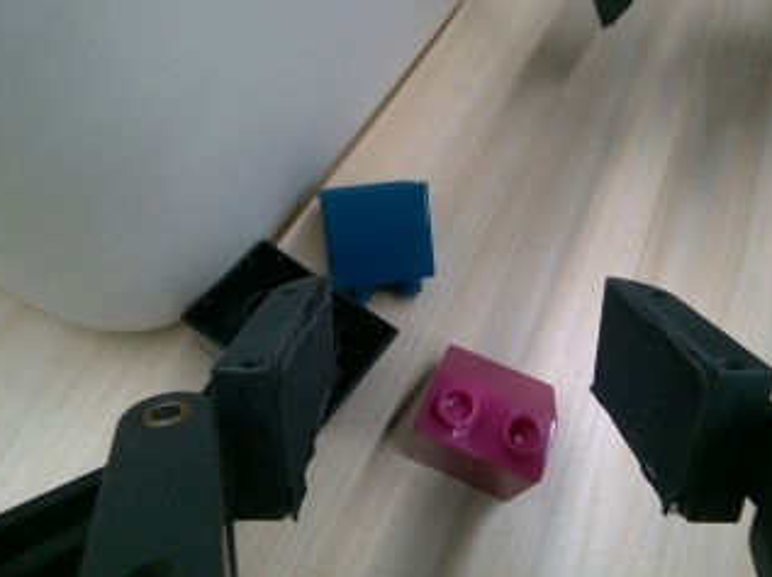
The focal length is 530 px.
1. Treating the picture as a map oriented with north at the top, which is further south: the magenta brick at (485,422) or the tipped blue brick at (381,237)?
the magenta brick
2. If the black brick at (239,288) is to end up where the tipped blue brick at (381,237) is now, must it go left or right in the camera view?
right
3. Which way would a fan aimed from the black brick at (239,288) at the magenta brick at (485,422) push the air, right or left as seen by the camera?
right
